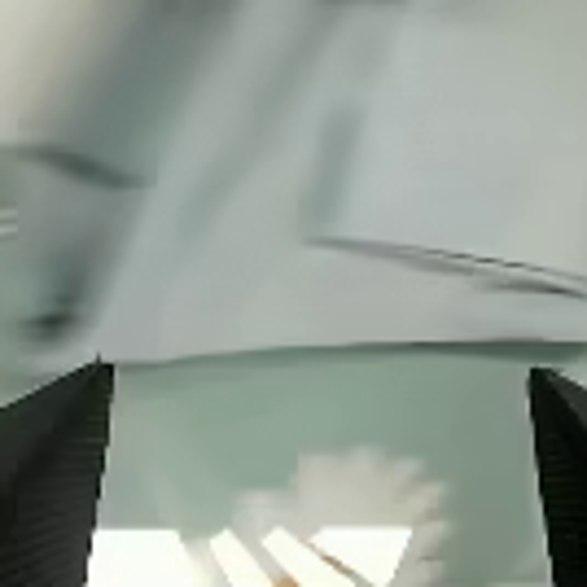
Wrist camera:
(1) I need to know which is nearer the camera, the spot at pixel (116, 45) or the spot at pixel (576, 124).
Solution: the spot at pixel (116, 45)
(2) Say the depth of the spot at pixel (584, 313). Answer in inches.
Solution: about 15.5 inches
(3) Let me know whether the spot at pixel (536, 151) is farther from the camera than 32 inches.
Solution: no
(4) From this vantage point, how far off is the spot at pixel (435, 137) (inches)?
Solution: about 12.6 inches
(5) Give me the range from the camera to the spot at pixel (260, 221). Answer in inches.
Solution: about 11.8 inches
